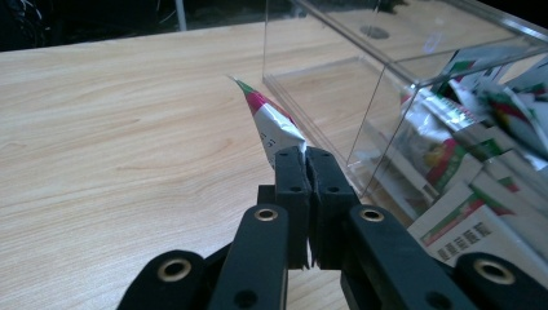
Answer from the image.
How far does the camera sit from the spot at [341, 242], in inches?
3.1
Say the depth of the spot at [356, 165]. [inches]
8.7
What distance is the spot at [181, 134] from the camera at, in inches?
10.3
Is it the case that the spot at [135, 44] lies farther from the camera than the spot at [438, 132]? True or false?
true
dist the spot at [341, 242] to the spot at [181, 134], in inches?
8.5
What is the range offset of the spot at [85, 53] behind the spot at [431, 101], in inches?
6.6
